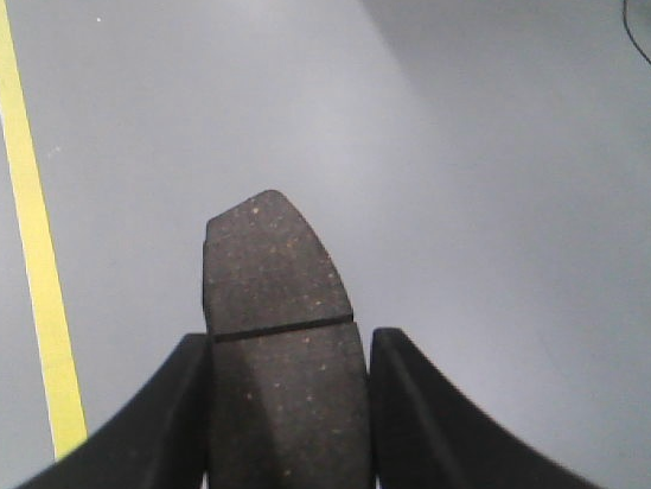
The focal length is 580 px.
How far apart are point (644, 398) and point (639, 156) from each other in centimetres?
66.5

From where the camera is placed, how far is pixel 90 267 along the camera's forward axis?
1159 millimetres

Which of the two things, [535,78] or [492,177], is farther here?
[535,78]

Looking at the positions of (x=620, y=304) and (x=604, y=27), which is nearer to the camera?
(x=620, y=304)

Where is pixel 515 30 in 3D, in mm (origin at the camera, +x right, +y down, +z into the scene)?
(559, -634, 1756)

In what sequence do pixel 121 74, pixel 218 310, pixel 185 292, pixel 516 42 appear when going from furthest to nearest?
1. pixel 516 42
2. pixel 121 74
3. pixel 185 292
4. pixel 218 310

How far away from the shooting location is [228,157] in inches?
53.08

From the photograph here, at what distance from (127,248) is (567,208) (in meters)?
1.012

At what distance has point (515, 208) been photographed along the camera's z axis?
4.607 ft

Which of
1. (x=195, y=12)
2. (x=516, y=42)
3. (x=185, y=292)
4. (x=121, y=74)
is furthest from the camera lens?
(x=516, y=42)

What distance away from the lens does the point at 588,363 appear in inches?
48.15

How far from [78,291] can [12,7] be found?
34.43 inches

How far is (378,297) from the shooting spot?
1225 mm

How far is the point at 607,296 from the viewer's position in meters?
1.315

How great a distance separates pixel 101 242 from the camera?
46.85 inches

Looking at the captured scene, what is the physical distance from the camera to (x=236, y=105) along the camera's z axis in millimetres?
1437

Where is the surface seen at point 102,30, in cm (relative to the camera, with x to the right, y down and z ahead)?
(-58.5, -56.3, 150.1)

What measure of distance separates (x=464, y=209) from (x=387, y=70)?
468 mm

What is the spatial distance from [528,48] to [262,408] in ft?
5.965

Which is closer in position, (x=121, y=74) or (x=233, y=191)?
(x=233, y=191)

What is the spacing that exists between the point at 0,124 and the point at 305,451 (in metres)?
1.447

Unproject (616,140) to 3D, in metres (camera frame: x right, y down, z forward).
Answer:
(0.756, -0.272, 1.577)

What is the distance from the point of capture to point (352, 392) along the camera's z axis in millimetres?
117
